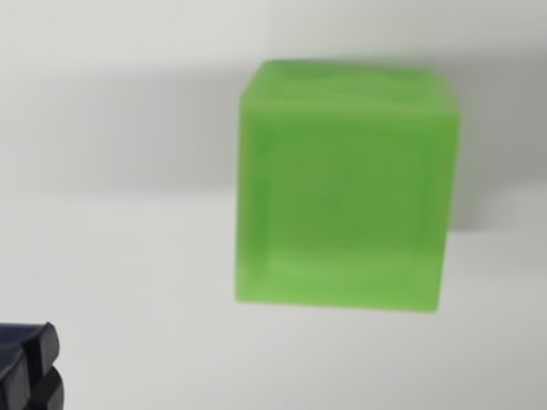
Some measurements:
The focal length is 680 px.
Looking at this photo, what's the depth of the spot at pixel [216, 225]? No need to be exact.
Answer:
0.23 metres
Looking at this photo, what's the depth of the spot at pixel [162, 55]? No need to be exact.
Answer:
0.21 metres
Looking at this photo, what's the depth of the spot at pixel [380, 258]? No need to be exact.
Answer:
0.17 metres
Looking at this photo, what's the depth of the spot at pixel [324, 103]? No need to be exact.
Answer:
0.16 metres
